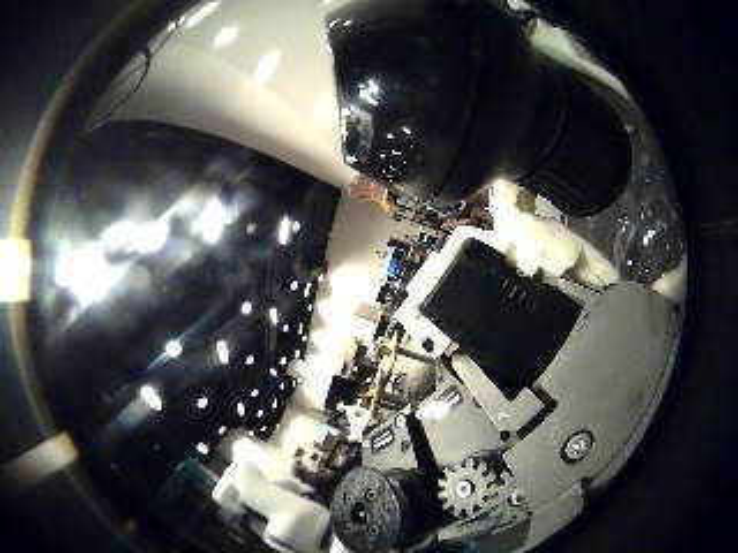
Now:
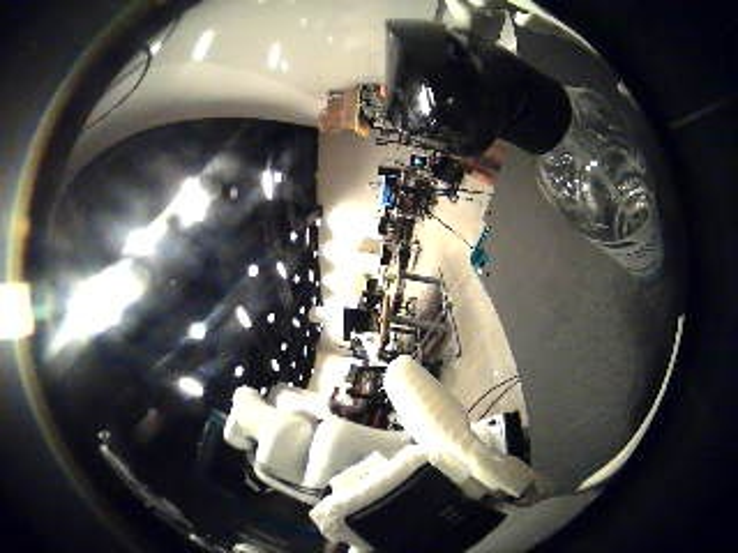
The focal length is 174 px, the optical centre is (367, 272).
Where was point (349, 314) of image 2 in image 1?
[337, 383]
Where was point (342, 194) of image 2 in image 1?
[349, 256]
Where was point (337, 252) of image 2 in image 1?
[333, 312]
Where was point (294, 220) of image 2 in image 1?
[298, 270]
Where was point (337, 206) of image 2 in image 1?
[342, 266]
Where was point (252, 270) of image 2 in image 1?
[245, 308]
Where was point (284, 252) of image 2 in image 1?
[280, 298]
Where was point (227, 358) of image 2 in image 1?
[193, 387]
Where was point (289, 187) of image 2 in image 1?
[302, 238]
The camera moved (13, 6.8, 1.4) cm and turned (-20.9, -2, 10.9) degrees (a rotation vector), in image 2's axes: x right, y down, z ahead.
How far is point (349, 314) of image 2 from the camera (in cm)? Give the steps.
Match in image 1: (337, 383)
Lens distortion: too large to triangulate
Estimated depth ≈ 222.8 cm
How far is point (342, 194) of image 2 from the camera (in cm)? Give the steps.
Match in image 1: (349, 256)
Lens distortion: small
Without the rotation = (349, 256) rotated by (20.9, 2, -10.9) degrees = (344, 191)
Parallax in y = 191 - 194 = -3 px, too small to triangulate
Estimated depth ≈ 529.4 cm
